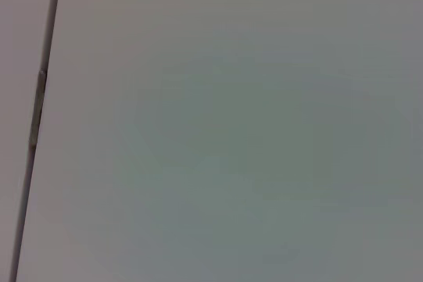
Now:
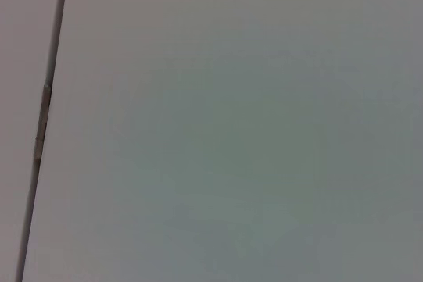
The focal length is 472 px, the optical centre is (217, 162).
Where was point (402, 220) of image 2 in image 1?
[395, 205]
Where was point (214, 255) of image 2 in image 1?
[209, 240]
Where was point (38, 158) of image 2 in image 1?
[33, 145]
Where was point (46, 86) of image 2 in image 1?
[41, 72]
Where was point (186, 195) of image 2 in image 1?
[181, 181]
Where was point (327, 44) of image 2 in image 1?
[321, 29]
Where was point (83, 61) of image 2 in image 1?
[77, 46]
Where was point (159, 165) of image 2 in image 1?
[154, 151]
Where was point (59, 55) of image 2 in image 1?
[53, 41]
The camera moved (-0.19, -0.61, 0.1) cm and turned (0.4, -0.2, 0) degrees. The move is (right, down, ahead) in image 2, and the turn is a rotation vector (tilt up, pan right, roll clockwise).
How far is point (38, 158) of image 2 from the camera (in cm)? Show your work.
In image 1: (33, 145)
Lens distortion: small
With the camera's turn undone = (33, 145) rotated by (-0.4, 0.2, 0) degrees = (35, 148)
Disparity in y = 148 - 158 = -10 px
Pixels from centre = 148 - 162 = -14 px
Depth = (focal length * move down - pixels from centre * move ahead) / disparity = (472 * (-0.61) - (-14) * 0.1) / (-10) = (-287.92 - (-1.4)) / (-10) = -286.52 / (-10) = 28.7 cm
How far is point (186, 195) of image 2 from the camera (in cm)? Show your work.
In image 1: (181, 181)
Lens distortion: small
With the camera's turn undone = (181, 181) rotated by (-0.4, 0.2, 0) degrees = (183, 184)
Disparity in y = 184 - 195 = -11 px
Pixels from centre = 184 - 162 = 22 px
Depth = (focal length * move down - pixels from centre * move ahead) / disparity = (472 * (-0.61) - 22 * 0.1) / (-11) = (-287.92 - 2.2) / (-11) = -290.12 / (-11) = 26.4 cm
